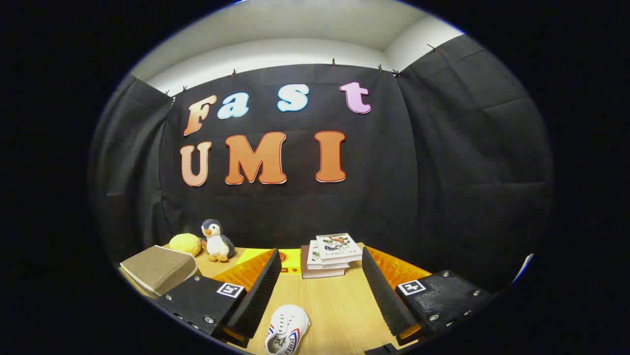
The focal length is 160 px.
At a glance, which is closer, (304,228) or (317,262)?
(317,262)

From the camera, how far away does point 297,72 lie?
83.6 centimetres

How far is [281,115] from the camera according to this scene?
831mm

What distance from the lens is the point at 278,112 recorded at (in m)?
0.830

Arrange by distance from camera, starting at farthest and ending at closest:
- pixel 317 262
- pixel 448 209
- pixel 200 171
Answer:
pixel 200 171, pixel 448 209, pixel 317 262

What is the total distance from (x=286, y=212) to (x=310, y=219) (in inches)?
5.34

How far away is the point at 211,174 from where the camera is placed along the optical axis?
2.671ft

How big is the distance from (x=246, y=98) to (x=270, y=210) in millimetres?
814

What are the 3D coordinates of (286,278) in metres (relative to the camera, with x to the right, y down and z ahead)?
(-0.119, 0.378, 0.463)

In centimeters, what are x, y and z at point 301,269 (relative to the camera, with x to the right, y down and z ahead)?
(-6.5, 33.5, 48.0)

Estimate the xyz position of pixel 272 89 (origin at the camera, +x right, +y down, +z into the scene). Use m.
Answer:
(-0.302, -0.680, 0.826)

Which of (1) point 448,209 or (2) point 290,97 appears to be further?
(2) point 290,97

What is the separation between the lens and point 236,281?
0.077 metres

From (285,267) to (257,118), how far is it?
88.1 centimetres

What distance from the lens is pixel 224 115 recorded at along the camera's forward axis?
81.2cm

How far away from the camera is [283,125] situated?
83.2cm

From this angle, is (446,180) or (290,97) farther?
(290,97)

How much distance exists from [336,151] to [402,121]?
0.511m

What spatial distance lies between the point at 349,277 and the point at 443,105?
3.708 ft

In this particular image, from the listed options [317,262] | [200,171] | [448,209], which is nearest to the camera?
[317,262]

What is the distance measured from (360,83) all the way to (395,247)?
1249 millimetres

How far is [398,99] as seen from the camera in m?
0.876

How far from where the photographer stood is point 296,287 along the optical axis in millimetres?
408
